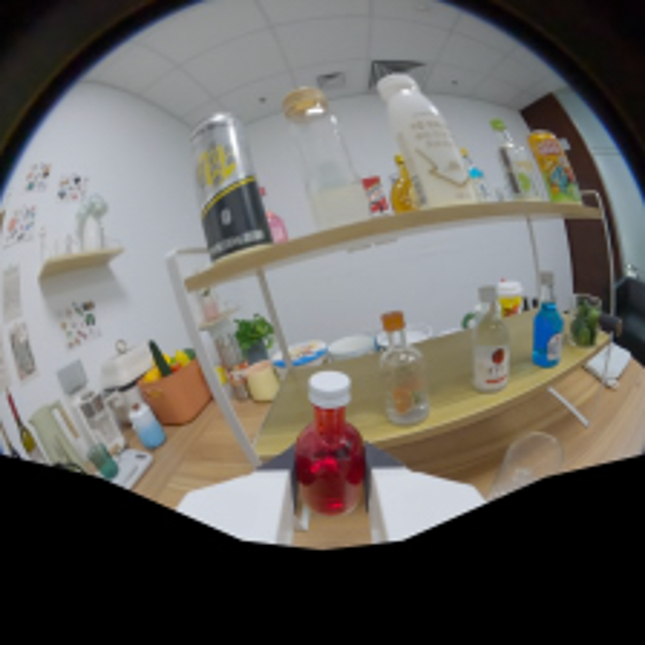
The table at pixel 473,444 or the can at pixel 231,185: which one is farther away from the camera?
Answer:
table
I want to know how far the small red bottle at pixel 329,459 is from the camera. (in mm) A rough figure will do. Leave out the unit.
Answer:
97
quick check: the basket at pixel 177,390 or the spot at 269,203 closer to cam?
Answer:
basket at pixel 177,390
